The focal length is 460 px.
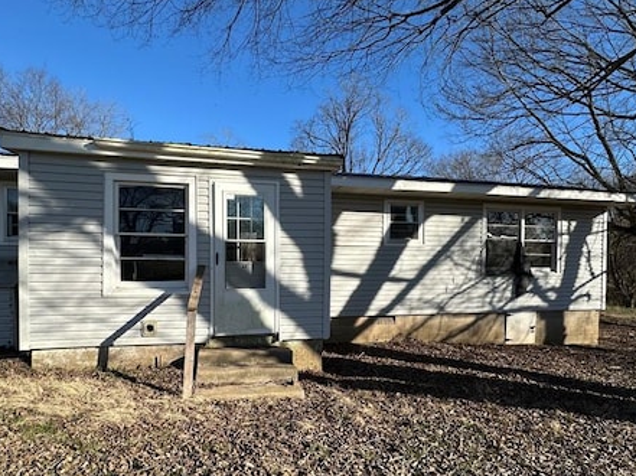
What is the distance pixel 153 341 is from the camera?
5696 mm

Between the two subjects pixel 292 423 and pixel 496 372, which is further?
pixel 496 372

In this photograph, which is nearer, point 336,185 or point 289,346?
point 289,346

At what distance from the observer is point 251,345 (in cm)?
604

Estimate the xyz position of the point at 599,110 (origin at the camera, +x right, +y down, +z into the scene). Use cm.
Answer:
(536, -241, 910)

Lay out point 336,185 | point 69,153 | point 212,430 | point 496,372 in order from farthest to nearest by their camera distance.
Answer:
point 336,185 > point 496,372 > point 69,153 > point 212,430

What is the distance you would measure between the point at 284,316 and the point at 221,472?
3191mm

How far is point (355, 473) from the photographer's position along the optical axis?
3.09 m

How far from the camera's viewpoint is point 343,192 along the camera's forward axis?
8.21 m

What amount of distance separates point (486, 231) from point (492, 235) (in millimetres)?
167

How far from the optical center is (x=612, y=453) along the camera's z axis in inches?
141

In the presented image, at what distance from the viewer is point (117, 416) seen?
407 centimetres

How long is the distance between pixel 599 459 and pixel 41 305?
5792 mm

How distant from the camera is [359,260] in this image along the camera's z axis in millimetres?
8434

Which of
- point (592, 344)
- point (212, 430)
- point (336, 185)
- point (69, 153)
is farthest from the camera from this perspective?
point (592, 344)

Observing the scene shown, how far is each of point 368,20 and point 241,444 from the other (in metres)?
4.96

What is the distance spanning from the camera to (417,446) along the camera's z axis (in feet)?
11.9

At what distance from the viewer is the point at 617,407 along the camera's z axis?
4865mm

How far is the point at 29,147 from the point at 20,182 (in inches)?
16.7

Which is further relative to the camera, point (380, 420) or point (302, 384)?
point (302, 384)

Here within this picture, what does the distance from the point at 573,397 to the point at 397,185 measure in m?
4.20

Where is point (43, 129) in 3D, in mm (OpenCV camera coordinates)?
(-14009, -5510, 23570)

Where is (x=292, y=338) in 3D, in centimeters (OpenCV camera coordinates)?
(-36, 138, 621)
